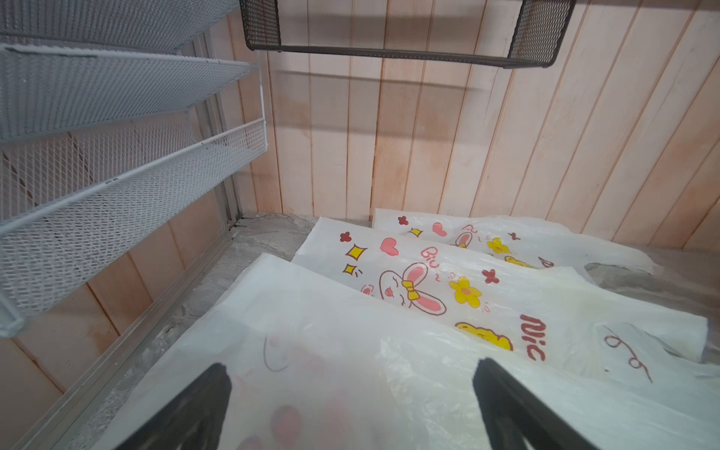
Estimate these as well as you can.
Given point 650,78 and point 102,267, the farther one from the lens is point 650,78.
Point 421,147 and point 650,78 are 13.8 inches apart.
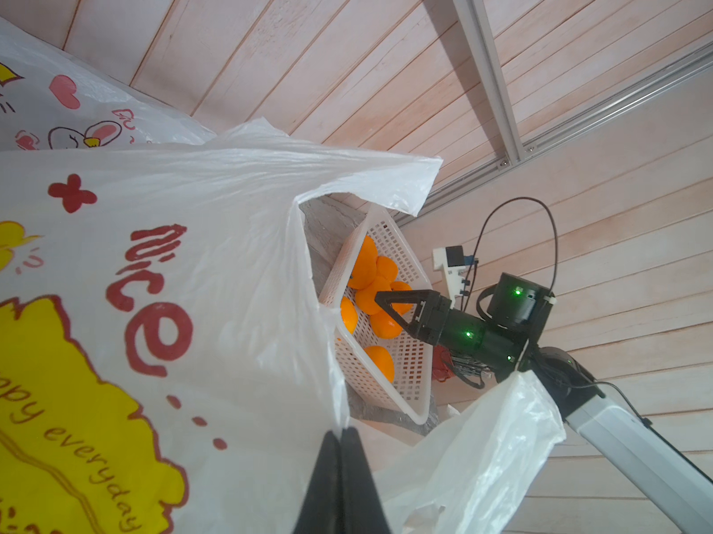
Given the printed plastic bag seen at 157,277 and point 150,102, the farther one from the lens is point 150,102.
Point 150,102 and the printed plastic bag seen at 157,277 are 12.3 inches apart.
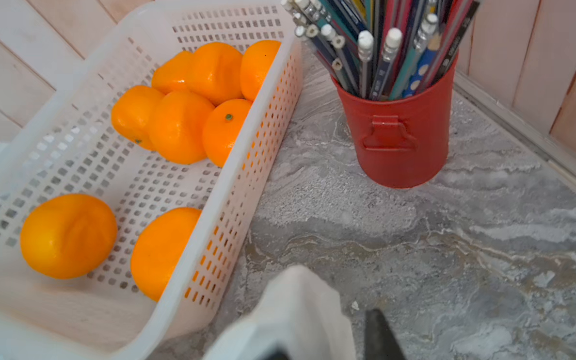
Given the white strap seen at 299,311 and the red pencil tin seen at 401,139, the farther one from the lens is the red pencil tin.
The red pencil tin seen at 401,139 and the white strap seen at 299,311 are 6.7 inches apart.
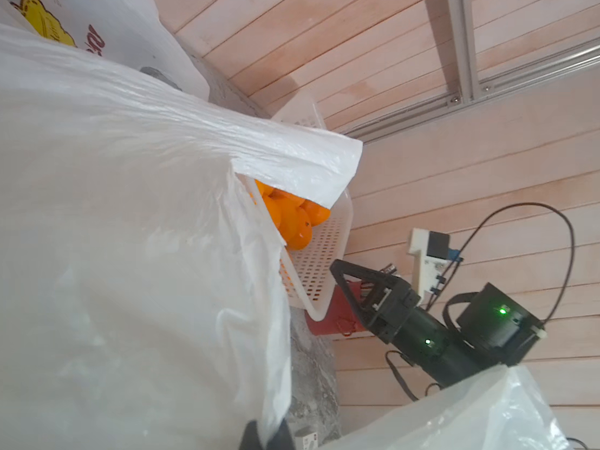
Given point 483,68 and point 214,34, the farther one from the lens is point 483,68.
Point 484,194 and point 214,34 are 23.5 inches apart.
